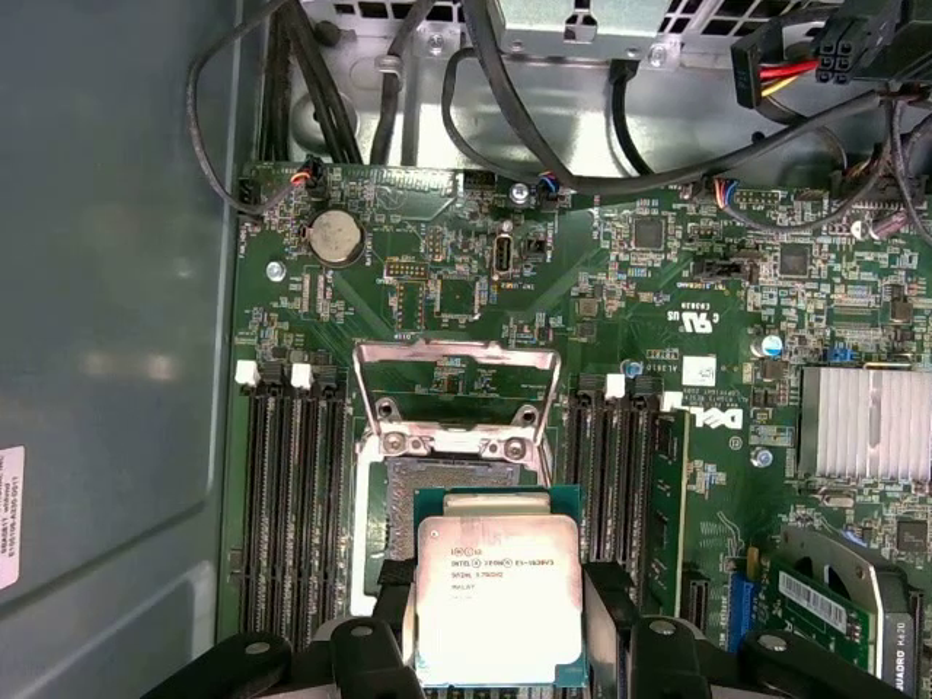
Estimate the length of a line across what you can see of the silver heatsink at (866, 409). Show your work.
True span: about 4.1 cm
Opposite edges: (864, 478), (868, 370)
Span in pixels = sqrt((868 - 864)^2 + (478 - 370)^2) = 108 px
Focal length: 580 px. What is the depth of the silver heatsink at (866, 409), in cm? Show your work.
Depth = focal length * true span / span in pixels = 580 * 4.1 / 108 = 22.0 cm
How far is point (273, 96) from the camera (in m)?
0.243
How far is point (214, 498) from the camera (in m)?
0.222
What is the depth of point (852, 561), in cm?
16.6
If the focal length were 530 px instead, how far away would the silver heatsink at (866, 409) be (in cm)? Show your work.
Depth = focal length * true span / span in pixels = 530 * 4.1 / 108 = 20.1 cm
